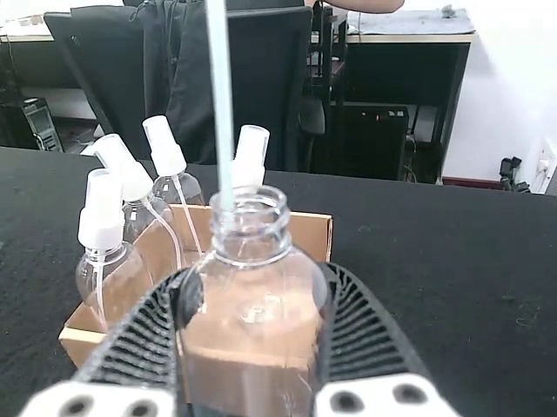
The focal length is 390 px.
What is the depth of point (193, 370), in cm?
10.4
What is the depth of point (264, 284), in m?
0.105
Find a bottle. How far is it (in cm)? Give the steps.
Pixel: (254, 347)
Edge pixels: (179, 301), (329, 301)
Apparent size = 329 - 179 = 150 px
Real size ≈ 4.1 cm
Distance from the camera = focal length · real size / apparent size = 390 · 4.1 / 150 = 10.7 cm
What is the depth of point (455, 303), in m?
0.295
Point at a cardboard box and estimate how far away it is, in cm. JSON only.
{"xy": [82, 334], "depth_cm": 23.5}
